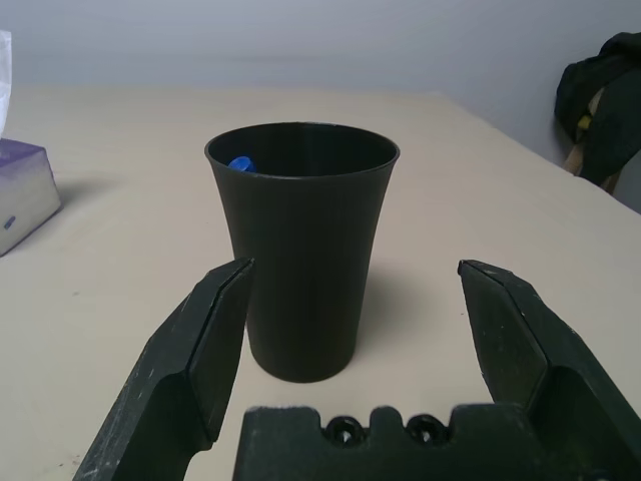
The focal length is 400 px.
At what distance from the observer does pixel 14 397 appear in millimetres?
188

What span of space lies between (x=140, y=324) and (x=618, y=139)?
52.28 inches

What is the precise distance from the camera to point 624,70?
113.0 cm

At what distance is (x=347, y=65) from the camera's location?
1226 mm

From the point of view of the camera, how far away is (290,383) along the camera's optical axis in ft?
0.647

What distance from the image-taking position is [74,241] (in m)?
0.321

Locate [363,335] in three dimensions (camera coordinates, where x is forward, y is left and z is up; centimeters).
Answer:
(23.0, -2.7, -5.5)

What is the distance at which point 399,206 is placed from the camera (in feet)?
1.276

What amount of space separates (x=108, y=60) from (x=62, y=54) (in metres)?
0.125

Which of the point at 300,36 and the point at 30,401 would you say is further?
the point at 300,36

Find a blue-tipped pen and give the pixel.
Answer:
(238, 163)

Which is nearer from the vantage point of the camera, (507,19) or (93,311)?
(93,311)

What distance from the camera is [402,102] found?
0.882 metres

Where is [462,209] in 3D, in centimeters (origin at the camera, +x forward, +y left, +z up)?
(38.4, -14.3, 3.0)

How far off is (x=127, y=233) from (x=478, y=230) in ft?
0.994

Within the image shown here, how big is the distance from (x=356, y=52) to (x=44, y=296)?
1.178 metres

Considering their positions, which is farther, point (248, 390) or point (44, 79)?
point (44, 79)

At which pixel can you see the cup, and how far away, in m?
(299, 251), 0.159 m

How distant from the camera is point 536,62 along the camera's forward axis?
1315mm
